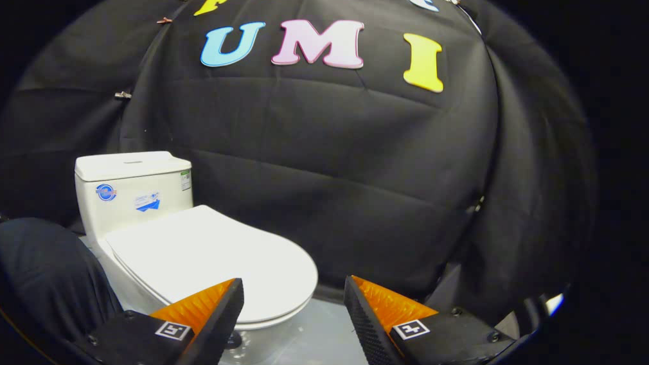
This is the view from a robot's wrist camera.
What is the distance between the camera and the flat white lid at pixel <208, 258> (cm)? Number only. 33.2
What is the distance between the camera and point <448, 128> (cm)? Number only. 65.6
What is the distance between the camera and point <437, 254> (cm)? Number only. 73.5
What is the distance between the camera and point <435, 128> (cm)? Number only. 66.6
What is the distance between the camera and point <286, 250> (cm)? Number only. 41.3
